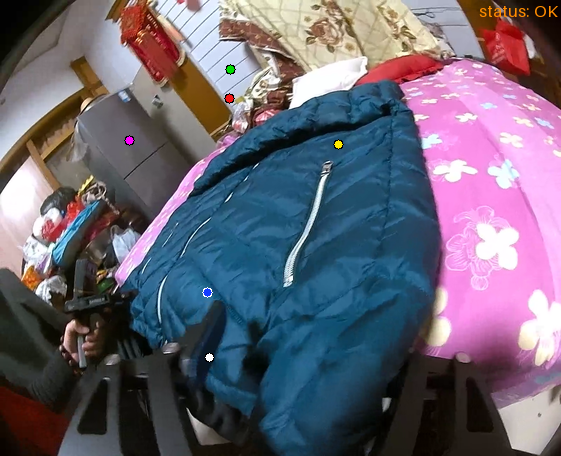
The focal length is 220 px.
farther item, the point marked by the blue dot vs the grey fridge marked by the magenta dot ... The grey fridge marked by the magenta dot
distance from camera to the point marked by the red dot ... 1286 mm
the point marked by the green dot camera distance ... 1087 mm
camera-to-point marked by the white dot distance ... 80 mm
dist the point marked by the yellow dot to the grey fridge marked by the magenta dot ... 1673 mm
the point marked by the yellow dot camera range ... 260 mm
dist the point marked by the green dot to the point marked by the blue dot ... 1607 mm
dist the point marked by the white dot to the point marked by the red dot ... 1712 mm
